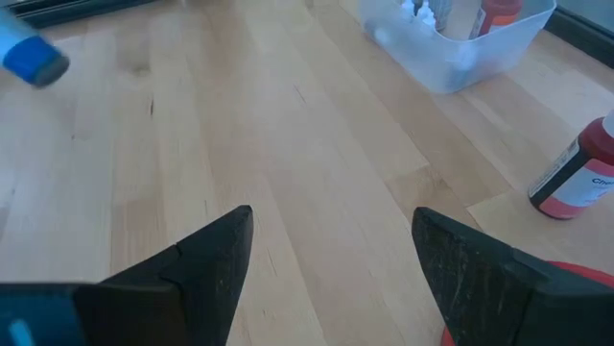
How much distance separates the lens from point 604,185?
196 mm

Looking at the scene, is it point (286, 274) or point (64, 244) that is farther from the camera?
point (64, 244)

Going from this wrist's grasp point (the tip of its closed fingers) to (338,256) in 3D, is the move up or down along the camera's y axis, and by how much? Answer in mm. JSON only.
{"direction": "down", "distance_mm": 45}

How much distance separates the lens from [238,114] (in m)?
0.337

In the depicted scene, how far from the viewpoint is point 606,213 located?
0.235 metres

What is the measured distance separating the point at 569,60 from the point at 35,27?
29.80 inches

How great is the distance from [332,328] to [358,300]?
26mm

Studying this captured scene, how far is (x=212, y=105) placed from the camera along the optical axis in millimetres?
350

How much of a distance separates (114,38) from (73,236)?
1.100 ft

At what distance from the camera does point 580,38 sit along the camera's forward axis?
13.88 inches

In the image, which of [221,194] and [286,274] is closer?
[286,274]

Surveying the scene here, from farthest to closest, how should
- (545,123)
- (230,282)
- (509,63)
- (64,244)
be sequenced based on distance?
(509,63) → (545,123) → (64,244) → (230,282)

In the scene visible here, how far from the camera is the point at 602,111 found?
11.62 inches

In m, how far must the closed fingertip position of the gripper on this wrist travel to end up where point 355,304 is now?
0.129

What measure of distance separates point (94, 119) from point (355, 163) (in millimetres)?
304

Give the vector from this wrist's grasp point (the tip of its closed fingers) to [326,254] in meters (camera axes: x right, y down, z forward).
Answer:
(0.005, 0.044, 0.127)

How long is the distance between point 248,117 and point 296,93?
62 mm

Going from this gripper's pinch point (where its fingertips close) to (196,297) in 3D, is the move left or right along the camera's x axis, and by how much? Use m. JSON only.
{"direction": "left", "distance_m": 0.033}

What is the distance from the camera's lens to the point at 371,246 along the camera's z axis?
236mm

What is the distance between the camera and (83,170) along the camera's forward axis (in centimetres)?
30.8

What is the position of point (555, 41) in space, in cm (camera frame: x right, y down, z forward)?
(29.9, -15.6, 36.5)

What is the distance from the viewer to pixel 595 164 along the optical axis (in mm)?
190

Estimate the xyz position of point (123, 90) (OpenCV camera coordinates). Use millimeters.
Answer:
(-228, -101, 382)

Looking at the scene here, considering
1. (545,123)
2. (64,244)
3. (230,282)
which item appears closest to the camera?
(230,282)

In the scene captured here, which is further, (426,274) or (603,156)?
(603,156)

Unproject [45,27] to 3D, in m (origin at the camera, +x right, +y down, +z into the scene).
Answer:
(-0.426, -0.236, 0.499)

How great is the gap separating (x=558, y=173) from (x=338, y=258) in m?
0.167
